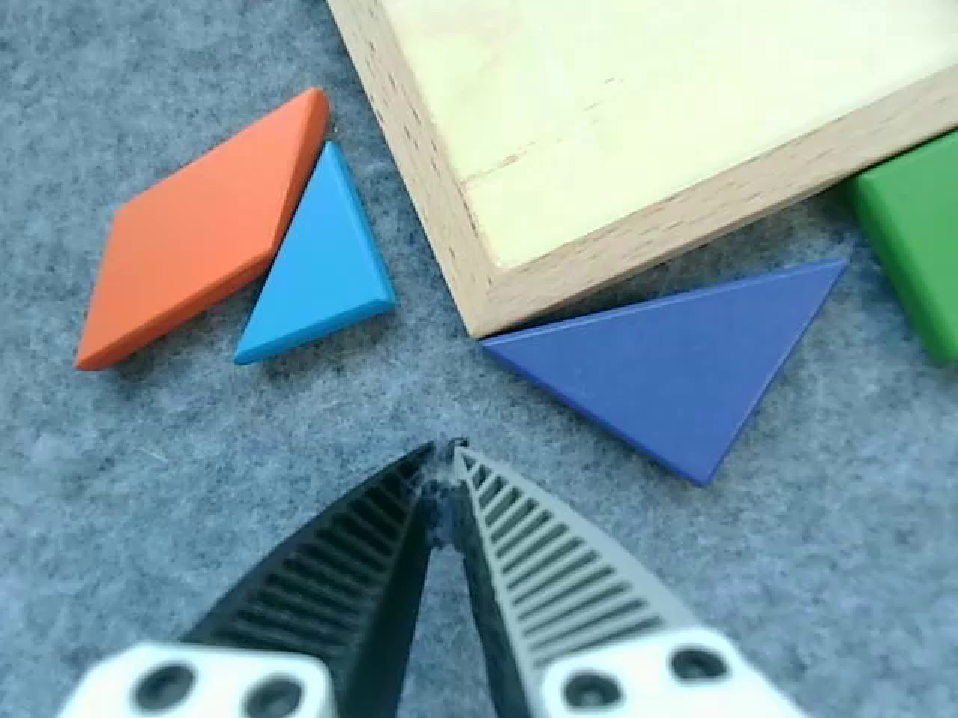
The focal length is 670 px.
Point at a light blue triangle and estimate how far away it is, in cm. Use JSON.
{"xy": [318, 265], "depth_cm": 13.2}
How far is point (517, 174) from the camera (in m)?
0.132
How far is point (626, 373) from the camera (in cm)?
12.1
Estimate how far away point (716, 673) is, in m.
0.072
